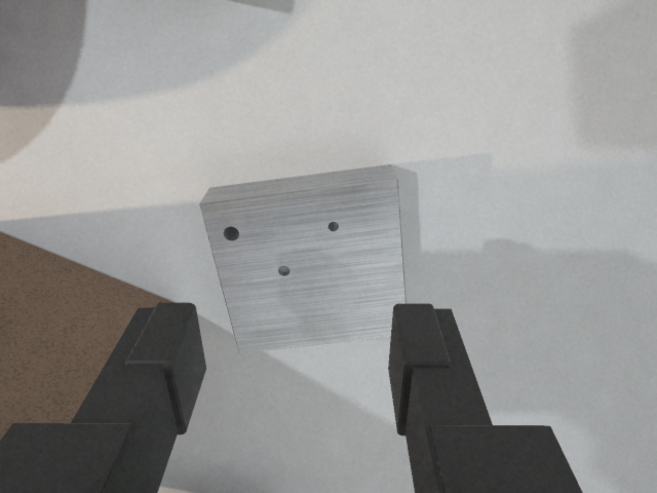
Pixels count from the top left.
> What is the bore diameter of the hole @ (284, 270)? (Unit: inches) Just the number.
0.2
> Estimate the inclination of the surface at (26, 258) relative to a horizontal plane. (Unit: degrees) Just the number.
90
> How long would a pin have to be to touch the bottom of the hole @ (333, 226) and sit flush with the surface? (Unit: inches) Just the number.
0.2
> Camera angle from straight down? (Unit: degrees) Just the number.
26
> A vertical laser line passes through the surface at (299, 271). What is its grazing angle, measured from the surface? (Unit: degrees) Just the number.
90
